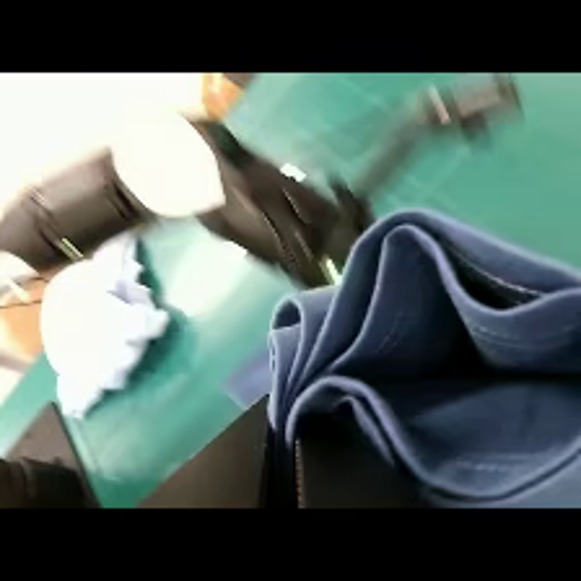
Is point (x=226, y=486) nearer to the camera than point (x=263, y=426), or the other way round?
point (x=226, y=486)
In three-dimensional space, how far apart are point (x=226, y=486) and point (x=263, y=426)? Round it. Say it as you would aloud.
three centimetres
How far away from the viewer does point (x=312, y=465) sit? Round it. Say it as you would aloud.
twelve centimetres
At what distance from the camera does point (x=229, y=457) appear? Round it. Say it as you would aloud.
twelve centimetres
Find the depth of point (x=232, y=486). Round it. Say it as you would aloud.
eleven centimetres
